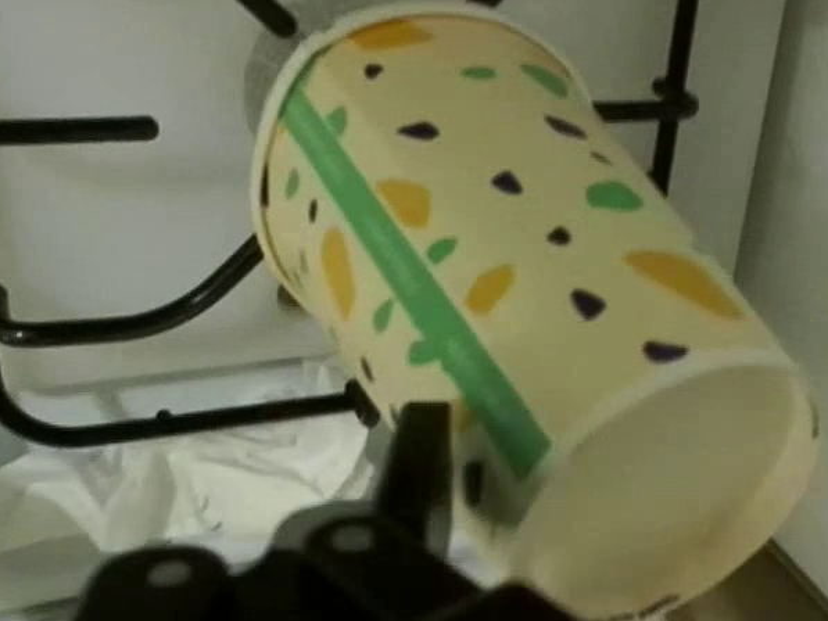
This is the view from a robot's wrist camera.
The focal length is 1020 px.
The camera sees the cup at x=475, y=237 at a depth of 17.4 cm.
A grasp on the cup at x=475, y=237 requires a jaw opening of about 6.5 cm.
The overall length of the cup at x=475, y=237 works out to 13.6 cm.
